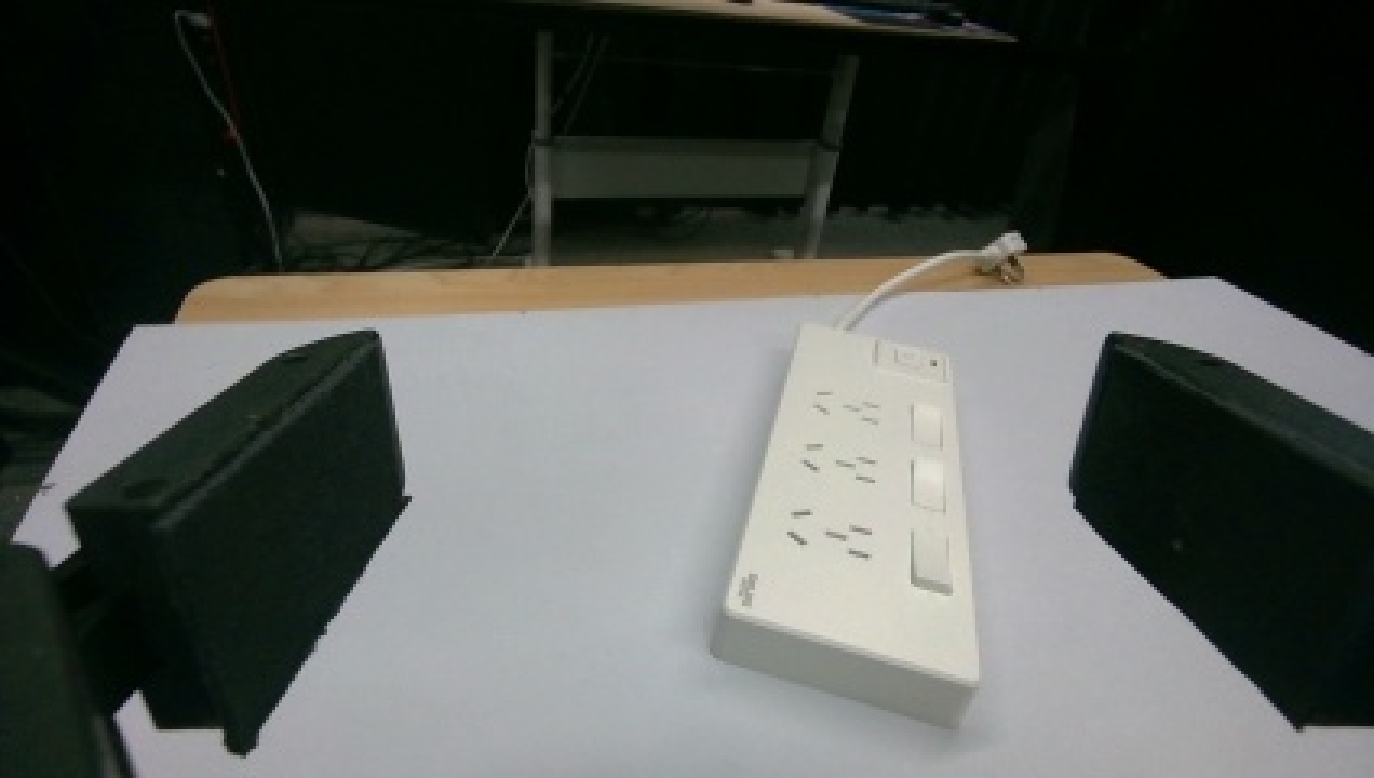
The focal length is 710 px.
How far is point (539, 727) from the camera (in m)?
0.219
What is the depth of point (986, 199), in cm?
258.2
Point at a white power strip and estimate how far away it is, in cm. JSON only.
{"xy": [847, 614], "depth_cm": 24.0}
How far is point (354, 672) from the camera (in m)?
0.227
